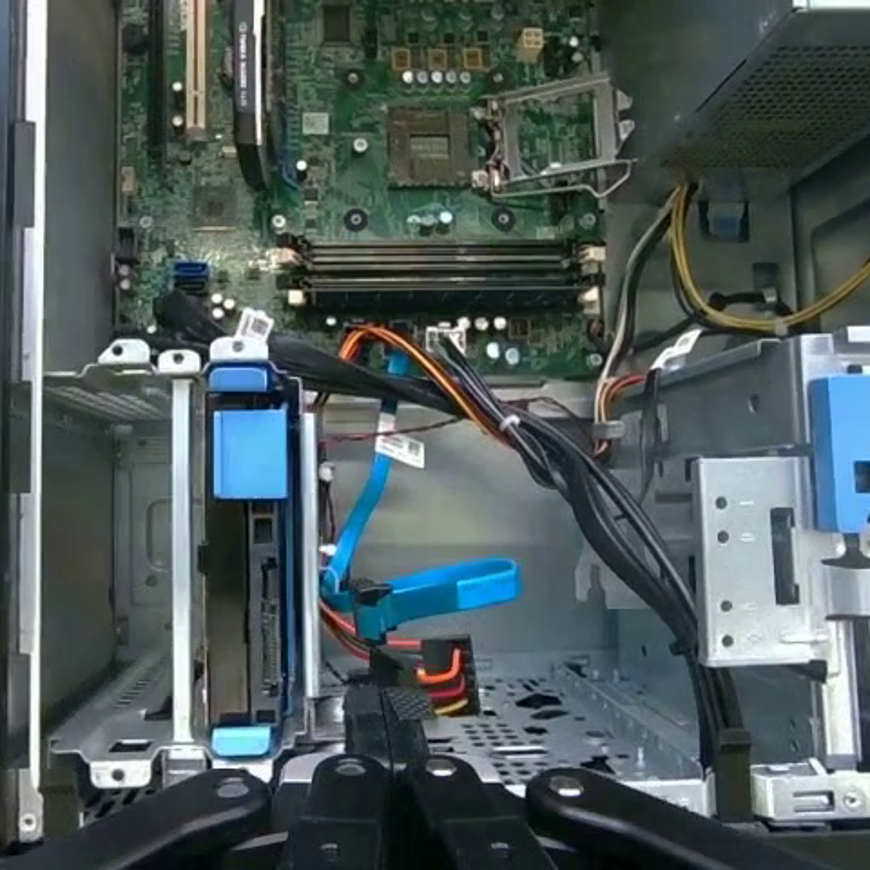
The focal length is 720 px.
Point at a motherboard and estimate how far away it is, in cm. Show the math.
Position in the image: (338, 164)
Opposite edges: (118, 180), (611, 189)
Apparent size = sqrt((611 - 118)^2 + (189 - 180)^2) = 493 px
Real size ≈ 24.5 cm
Distance = focal length * real size / apparent size = 720 * 24.5 / 493 = 35.8 cm
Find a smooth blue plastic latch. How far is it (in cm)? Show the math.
Position in the image: (867, 425)
Opposite edges: (864, 376), (864, 530)
Apparent size = 530 - 376 = 154 px
Real size ≈ 4.4 cm
Distance = focal length * real size / apparent size = 720 * 4.4 / 154 = 20.6 cm
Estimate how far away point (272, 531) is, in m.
0.22
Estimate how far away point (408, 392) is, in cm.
30.3
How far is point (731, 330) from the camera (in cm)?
32.6
